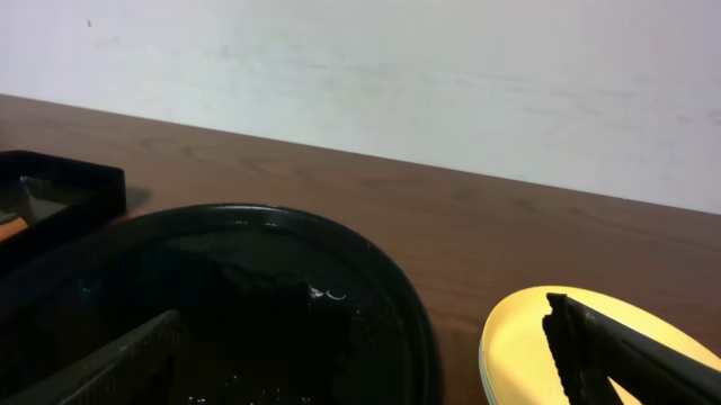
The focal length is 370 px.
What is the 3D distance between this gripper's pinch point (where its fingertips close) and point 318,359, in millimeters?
204

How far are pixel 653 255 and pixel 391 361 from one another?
0.372m

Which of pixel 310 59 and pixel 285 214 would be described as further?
pixel 310 59

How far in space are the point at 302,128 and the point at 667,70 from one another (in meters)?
0.524

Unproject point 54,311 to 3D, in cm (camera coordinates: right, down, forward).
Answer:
(-24.6, 9.0, 29.4)

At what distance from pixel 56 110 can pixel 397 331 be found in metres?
0.788

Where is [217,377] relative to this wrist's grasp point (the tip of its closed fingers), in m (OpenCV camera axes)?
(-0.098, 0.090, 0.162)

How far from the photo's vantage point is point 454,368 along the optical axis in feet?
0.926

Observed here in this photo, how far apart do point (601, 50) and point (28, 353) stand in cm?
67.7

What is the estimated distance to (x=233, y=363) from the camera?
10.54 inches

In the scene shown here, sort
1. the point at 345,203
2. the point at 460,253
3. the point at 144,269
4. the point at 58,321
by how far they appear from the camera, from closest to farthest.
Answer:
the point at 58,321, the point at 144,269, the point at 460,253, the point at 345,203

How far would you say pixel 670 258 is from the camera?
1.428 feet

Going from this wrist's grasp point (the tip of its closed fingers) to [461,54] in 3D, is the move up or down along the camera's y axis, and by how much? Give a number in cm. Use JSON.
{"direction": "up", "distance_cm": 24.3}

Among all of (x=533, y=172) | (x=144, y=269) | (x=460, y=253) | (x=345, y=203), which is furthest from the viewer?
(x=533, y=172)

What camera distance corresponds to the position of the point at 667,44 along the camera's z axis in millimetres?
462

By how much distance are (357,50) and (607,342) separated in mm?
535

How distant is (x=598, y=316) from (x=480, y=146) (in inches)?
20.80

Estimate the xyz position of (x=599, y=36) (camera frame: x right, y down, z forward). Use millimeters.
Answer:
(317, -215, 473)

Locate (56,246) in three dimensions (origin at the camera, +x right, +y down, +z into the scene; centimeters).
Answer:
(-28.8, 4.4, 34.7)

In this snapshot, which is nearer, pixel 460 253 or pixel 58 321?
pixel 58 321

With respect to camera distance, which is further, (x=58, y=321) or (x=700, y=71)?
(x=700, y=71)

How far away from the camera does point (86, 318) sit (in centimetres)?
29.0

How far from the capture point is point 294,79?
585mm

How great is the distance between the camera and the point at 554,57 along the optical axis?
49.5 centimetres

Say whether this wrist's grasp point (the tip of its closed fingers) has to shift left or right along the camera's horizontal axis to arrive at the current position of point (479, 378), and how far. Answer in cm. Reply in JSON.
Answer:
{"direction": "right", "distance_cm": 9.3}

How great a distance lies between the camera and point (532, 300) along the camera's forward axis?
1.026 feet

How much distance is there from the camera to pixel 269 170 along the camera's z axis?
0.554 metres
